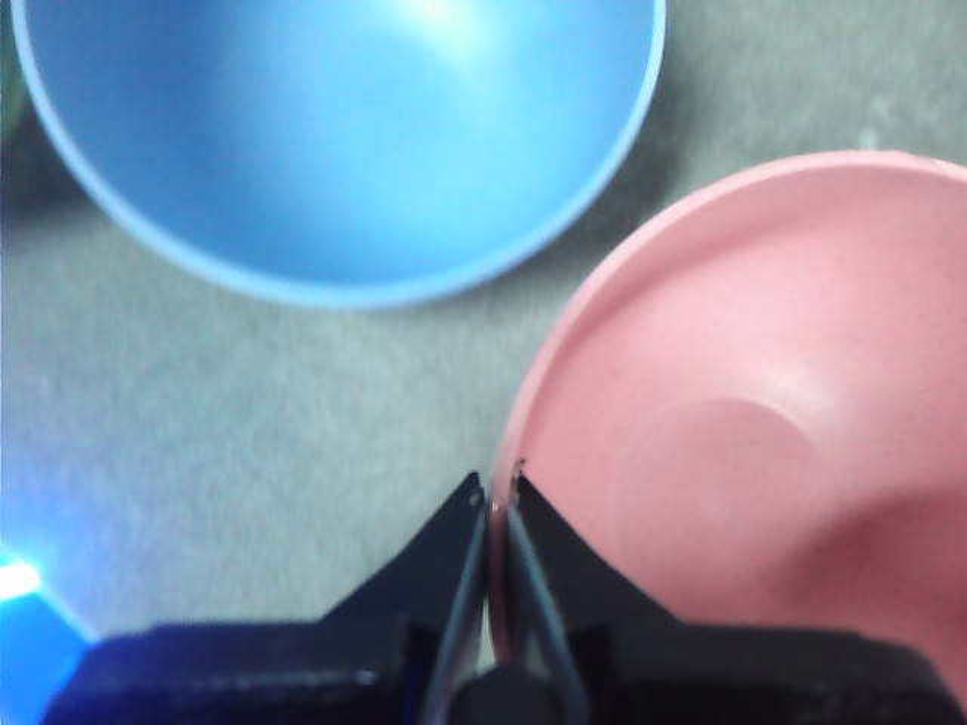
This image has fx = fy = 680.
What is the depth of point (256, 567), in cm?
21.0
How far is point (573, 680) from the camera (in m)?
0.070
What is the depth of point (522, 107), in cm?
21.7
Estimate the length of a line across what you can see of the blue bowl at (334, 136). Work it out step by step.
Actual size ~ 12.4 cm
Edges: (59, 154), (626, 154)
Size in pixels = 626 - 59 = 567 px
